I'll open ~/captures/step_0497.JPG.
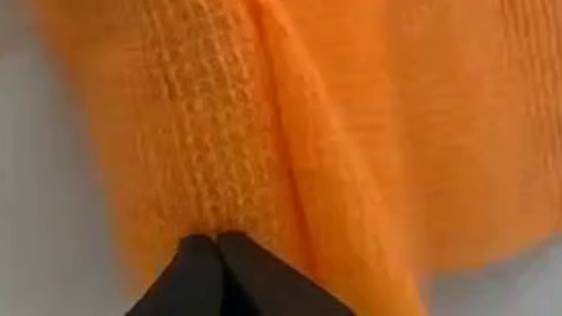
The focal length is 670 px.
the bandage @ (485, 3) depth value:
14.8 centimetres
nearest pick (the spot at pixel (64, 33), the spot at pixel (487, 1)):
the spot at pixel (64, 33)
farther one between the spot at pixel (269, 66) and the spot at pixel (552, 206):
the spot at pixel (552, 206)
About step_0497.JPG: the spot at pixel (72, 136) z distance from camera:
12.8 centimetres
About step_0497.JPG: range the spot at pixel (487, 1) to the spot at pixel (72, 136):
9.1 centimetres
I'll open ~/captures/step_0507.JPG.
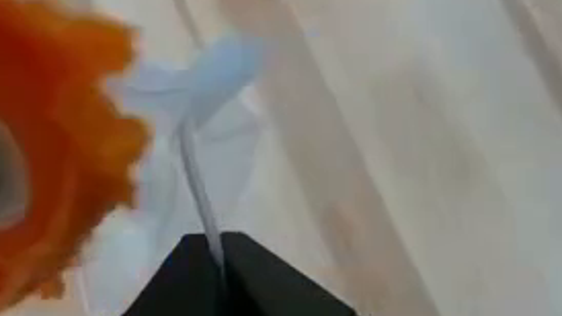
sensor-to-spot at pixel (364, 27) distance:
31.0 centimetres
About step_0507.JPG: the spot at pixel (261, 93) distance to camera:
31.0 centimetres
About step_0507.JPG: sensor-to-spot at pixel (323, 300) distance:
8.1 centimetres
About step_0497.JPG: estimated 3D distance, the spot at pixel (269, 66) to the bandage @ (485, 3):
5.5 centimetres
